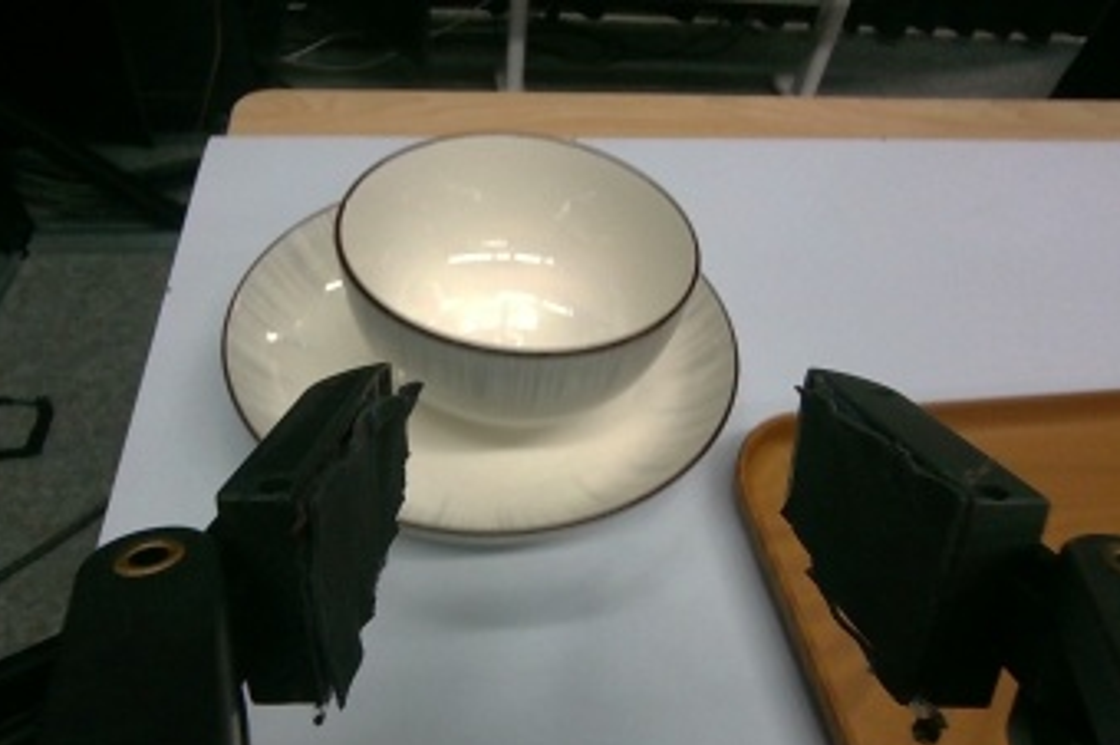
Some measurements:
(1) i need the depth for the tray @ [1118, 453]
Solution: 28.0 cm.
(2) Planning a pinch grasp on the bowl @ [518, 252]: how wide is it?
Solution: That'd be about 11.0 cm.
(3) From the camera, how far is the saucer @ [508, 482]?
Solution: The saucer @ [508, 482] sits about 24.0 cm away.
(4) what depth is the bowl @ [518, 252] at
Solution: It's 28.2 cm away.
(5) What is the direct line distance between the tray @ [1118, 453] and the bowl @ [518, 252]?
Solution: ~25.0 cm
